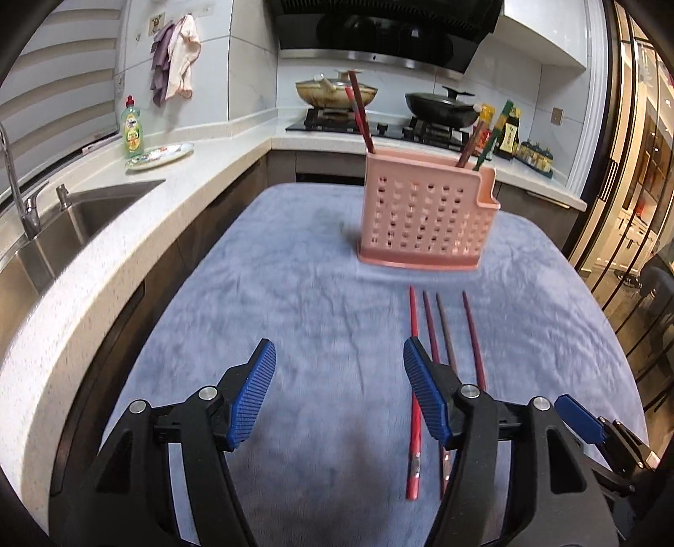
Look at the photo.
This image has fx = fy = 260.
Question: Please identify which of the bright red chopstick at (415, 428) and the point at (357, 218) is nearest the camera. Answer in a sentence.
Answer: Between the bright red chopstick at (415, 428) and the point at (357, 218), the one that comes first in depth is the bright red chopstick at (415, 428).

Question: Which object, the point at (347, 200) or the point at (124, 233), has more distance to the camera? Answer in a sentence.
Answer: In this photo, of the point at (347, 200) and the point at (124, 233), the more distant one is the point at (347, 200).

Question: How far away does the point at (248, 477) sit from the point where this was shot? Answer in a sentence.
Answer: The distance between the lens and the point at (248, 477) is 14.1 cm.

